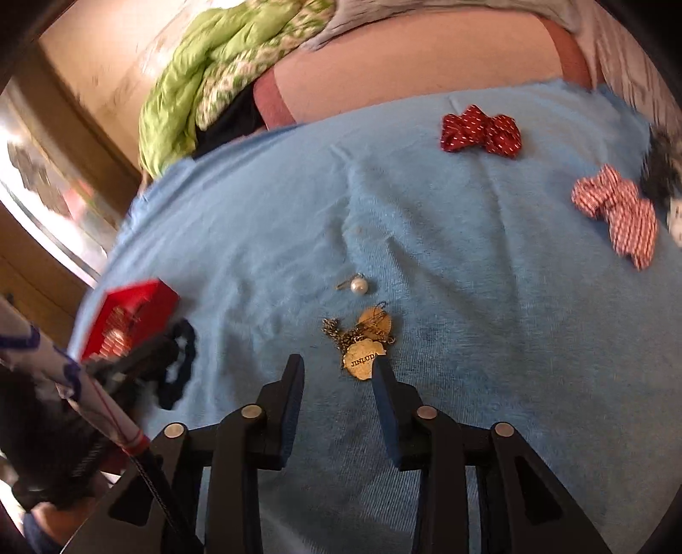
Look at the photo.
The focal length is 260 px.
Does the spot at pixel [204, 139] sit beyond the 200 millimetres mark from the camera? Yes.
Does the spot at pixel [413, 494] sit beyond the 180 millimetres mark from the camera? No.
Does the spot at pixel [132, 261] sit beyond the 960 millimetres mark from the camera? No.
Does the spot at pixel [141, 248] sit beyond the 920 millimetres mark from the camera? No.
Does the spot at pixel [513, 151] sit beyond the 300 millimetres mark from the camera? No.
Does the spot at pixel [381, 457] sit beyond the 70 millimetres mark from the camera? Yes.
